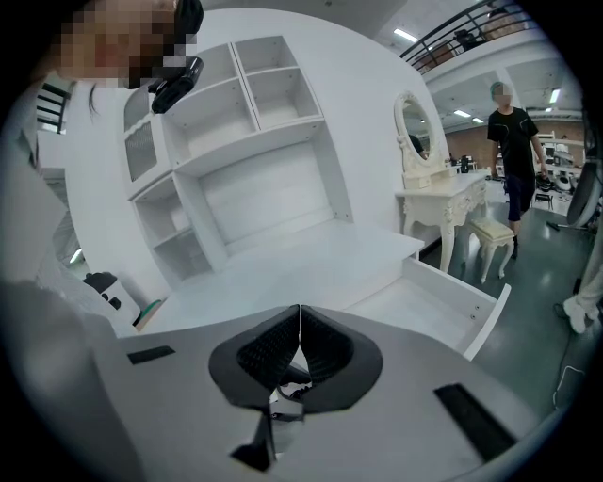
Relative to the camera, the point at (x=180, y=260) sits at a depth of 67.0 cm.
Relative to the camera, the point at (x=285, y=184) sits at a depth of 80.1 cm.
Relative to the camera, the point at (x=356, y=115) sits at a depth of 77.1 cm.
